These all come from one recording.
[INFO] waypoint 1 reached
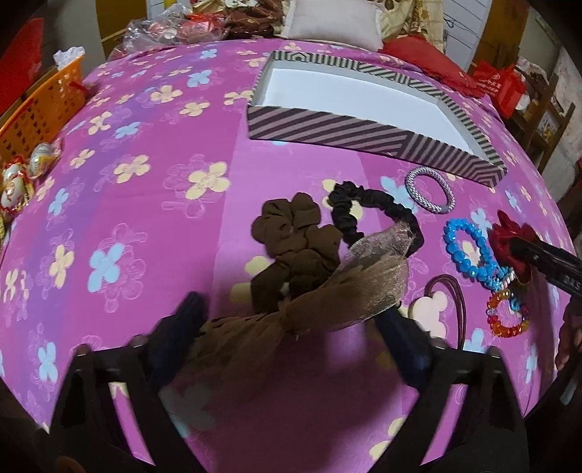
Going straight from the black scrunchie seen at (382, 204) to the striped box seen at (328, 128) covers 8.3 cm.
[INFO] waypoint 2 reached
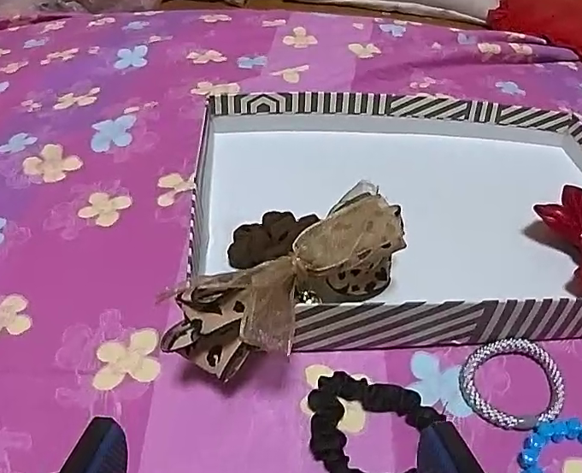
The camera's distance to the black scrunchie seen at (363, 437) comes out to 23.0 cm.
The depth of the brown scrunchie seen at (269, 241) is 29.6 cm.
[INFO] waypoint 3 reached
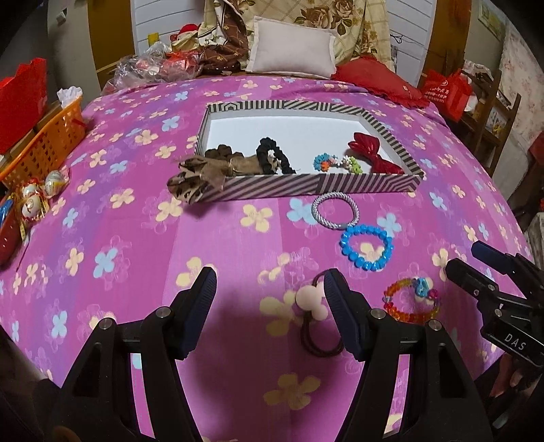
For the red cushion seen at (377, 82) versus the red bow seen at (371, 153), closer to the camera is the red bow.
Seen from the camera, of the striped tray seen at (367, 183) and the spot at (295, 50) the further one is the spot at (295, 50).
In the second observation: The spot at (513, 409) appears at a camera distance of 24.3 cm.
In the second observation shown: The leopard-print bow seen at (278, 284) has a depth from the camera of 23.1 cm.
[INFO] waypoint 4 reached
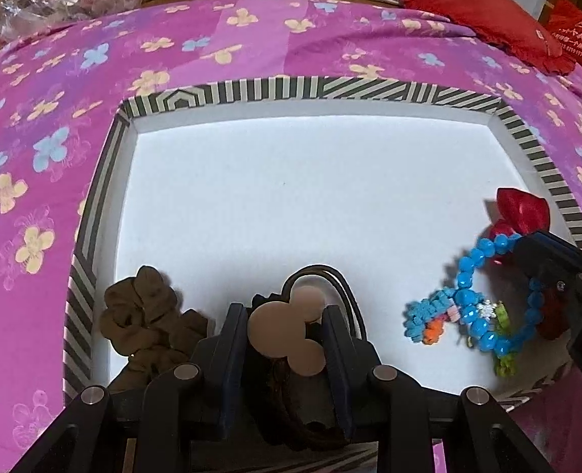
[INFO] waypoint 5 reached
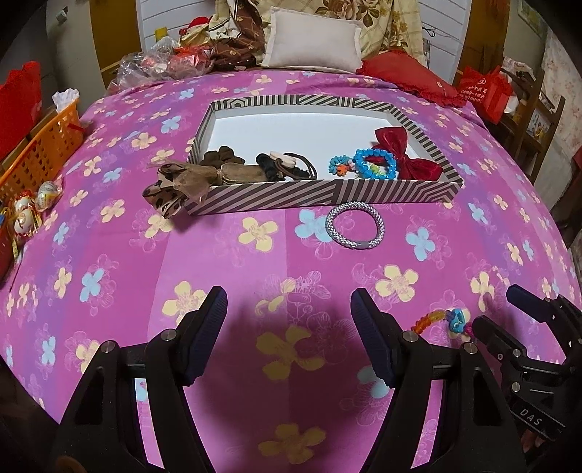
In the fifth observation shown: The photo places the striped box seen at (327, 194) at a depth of 21.4 cm.
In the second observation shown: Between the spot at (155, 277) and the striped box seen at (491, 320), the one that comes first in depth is the striped box seen at (491, 320).
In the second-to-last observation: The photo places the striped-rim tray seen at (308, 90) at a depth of 21.3 cm.
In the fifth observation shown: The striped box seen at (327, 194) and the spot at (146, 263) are 19.0 cm apart.
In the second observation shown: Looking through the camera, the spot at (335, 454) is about 21.3 cm away.
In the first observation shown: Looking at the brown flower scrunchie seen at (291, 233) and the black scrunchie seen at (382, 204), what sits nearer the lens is the brown flower scrunchie.
